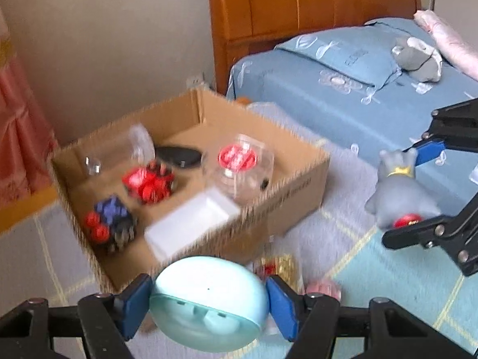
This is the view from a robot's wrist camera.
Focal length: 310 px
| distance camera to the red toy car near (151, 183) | 13.6 inches |
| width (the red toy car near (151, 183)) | 2.3 inches |
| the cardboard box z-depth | 18.7 inches |
